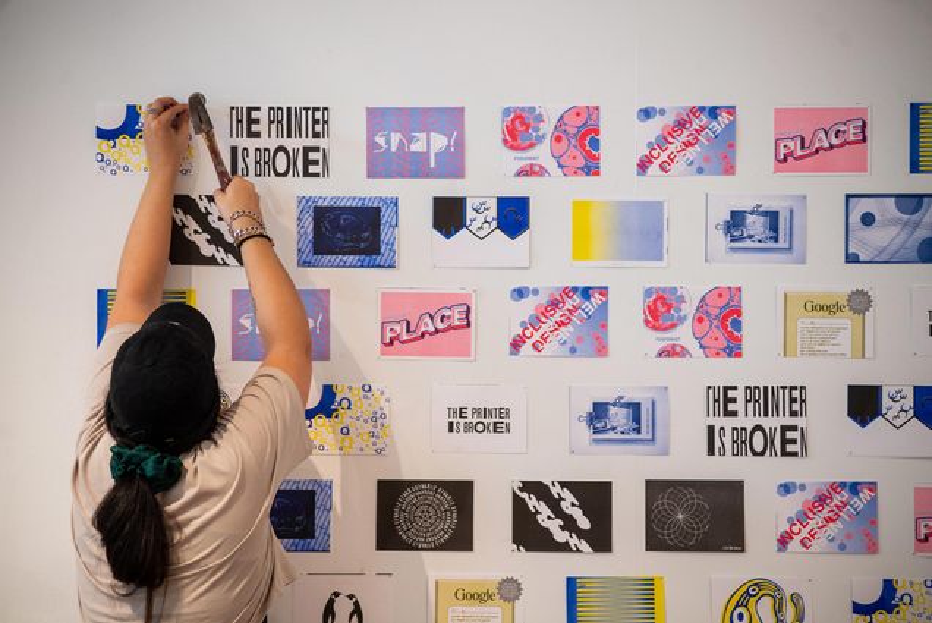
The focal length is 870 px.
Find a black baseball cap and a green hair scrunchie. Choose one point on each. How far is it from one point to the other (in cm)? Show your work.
Black baseball cap: at (166, 381), depth ≈ 137.8 cm
Green hair scrunchie: at (145, 465), depth ≈ 137.6 cm
Difference across the image ≈ 13.6 cm
Depth difference = 137.8 - 137.6 = 0.2 cm
Straight-line distance = √(difference across the image² + depth difference²) = √(13.6² + 0.2²) = 13.6 cm
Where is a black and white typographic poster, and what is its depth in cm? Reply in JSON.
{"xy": [279, 141], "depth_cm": 188.0}
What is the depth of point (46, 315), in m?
1.905
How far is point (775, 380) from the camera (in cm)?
187.4
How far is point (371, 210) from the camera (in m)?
1.873
